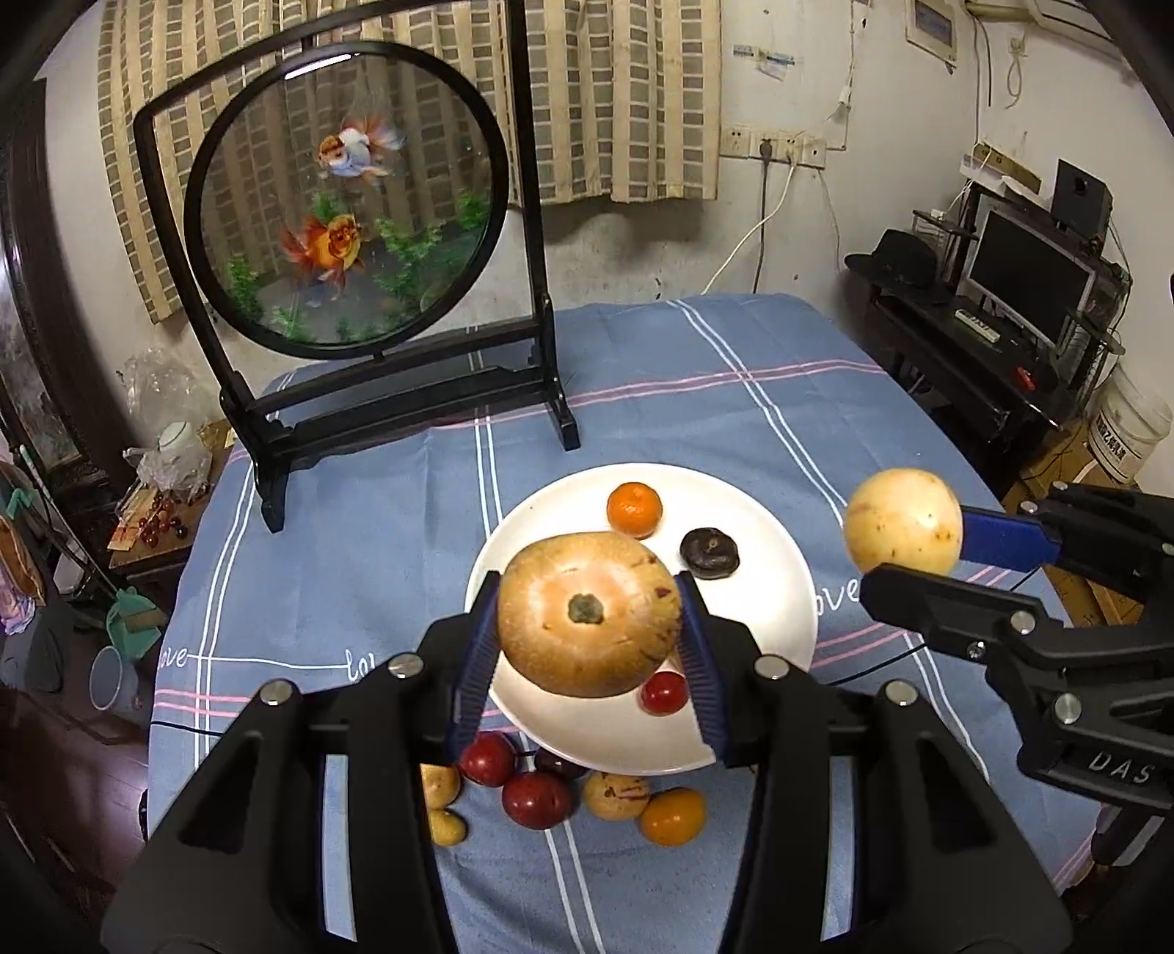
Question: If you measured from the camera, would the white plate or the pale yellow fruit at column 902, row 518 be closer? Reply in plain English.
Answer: The pale yellow fruit is in front.

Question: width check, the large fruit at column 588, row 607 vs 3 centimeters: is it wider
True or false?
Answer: True

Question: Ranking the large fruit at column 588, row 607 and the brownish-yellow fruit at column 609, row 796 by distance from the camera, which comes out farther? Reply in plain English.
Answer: Looks like the brownish-yellow fruit.

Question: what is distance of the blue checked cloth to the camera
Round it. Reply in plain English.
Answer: That's 48 centimeters.

